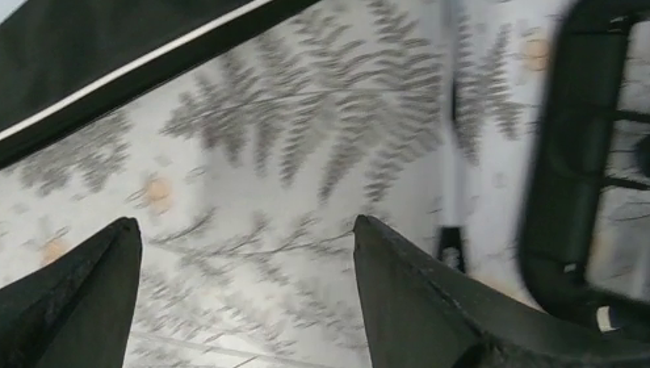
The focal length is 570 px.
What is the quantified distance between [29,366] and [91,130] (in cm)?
20.9

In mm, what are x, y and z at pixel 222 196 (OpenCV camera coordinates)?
(-48, 6, 260)

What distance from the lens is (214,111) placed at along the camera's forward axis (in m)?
0.258

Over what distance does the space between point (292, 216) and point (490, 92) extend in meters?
0.101

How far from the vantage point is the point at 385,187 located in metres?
0.256

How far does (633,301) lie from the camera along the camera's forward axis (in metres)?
0.223

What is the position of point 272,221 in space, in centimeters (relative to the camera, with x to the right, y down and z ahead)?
(-2.5, 1.7, 25.9)

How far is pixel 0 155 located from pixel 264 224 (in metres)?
0.130

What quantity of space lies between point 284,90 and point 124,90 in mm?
73

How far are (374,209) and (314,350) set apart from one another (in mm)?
69

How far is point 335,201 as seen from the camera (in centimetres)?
25.7

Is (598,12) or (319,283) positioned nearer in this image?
(598,12)

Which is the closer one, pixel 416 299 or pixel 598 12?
pixel 416 299

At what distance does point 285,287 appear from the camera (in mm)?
260

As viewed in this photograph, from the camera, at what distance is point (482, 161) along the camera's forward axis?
0.253 metres

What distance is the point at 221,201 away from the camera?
260 millimetres

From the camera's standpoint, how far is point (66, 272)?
0.097 m

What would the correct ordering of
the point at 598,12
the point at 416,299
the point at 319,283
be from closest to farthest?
the point at 416,299 < the point at 598,12 < the point at 319,283

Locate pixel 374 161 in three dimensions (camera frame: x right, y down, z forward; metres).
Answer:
(0.021, -0.010, 0.256)

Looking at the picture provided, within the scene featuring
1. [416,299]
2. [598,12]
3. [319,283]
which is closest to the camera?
[416,299]

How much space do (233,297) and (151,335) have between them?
0.045 m

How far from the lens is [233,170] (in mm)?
259
